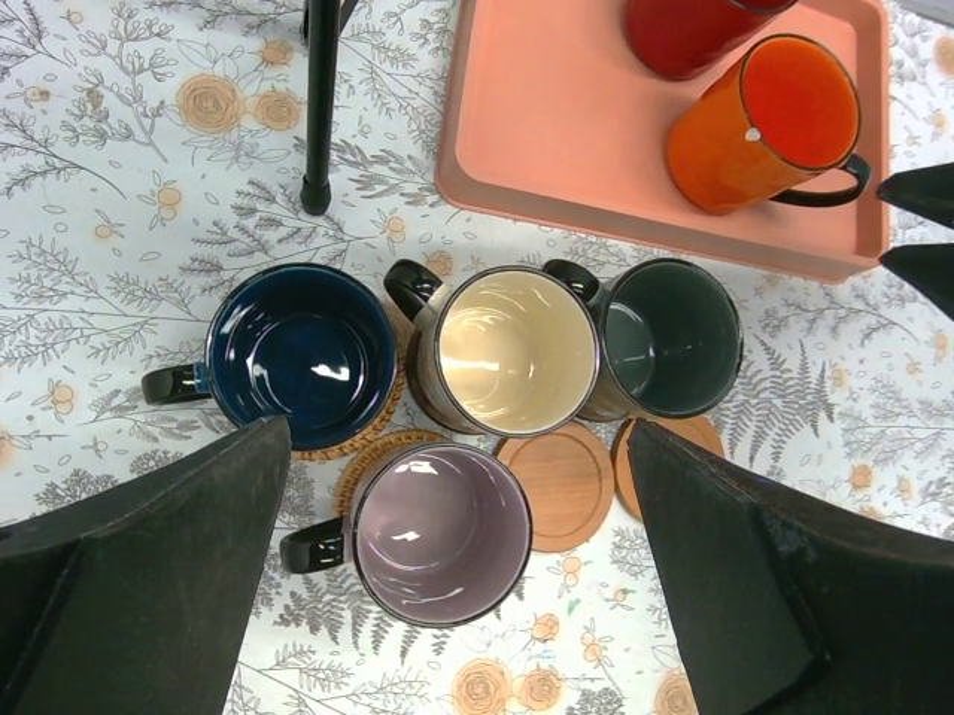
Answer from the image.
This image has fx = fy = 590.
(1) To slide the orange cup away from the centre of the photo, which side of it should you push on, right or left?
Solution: left
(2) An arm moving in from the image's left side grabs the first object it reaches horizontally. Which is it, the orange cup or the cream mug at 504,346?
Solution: the cream mug
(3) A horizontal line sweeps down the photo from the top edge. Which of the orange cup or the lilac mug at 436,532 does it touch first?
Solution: the orange cup
